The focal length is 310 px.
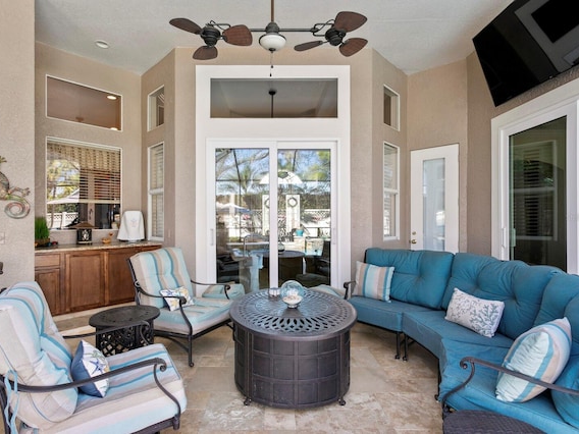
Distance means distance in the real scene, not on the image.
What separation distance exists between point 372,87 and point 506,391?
3873 millimetres

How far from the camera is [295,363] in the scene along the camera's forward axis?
2118 millimetres

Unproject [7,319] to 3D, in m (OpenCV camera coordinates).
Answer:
(-1.29, 0.47, 1.37)

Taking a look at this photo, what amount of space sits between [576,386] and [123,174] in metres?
5.67

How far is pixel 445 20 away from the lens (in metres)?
3.78

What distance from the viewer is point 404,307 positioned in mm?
3172

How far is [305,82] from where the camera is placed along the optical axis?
4453mm

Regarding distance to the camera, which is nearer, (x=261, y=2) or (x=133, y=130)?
(x=261, y=2)

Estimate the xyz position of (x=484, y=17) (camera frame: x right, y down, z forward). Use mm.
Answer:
(2278, -2333, 3720)

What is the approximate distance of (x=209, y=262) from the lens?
14.4 feet

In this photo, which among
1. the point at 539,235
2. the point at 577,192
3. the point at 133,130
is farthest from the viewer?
the point at 133,130

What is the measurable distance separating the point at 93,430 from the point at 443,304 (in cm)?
294

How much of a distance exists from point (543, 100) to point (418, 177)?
1.89 metres

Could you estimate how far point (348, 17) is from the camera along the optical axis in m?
2.32

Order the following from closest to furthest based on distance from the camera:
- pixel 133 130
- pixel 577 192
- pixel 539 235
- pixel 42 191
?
pixel 577 192 → pixel 539 235 → pixel 42 191 → pixel 133 130

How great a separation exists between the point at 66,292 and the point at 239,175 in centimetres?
278

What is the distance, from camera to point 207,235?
14.4ft

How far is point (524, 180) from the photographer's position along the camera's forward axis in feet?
12.0

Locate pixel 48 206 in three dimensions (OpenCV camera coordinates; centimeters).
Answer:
(-355, -16, 443)

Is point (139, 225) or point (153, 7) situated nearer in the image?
point (153, 7)

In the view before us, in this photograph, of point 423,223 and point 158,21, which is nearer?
point 158,21

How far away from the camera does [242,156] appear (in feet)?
14.5

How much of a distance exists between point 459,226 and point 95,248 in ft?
17.1
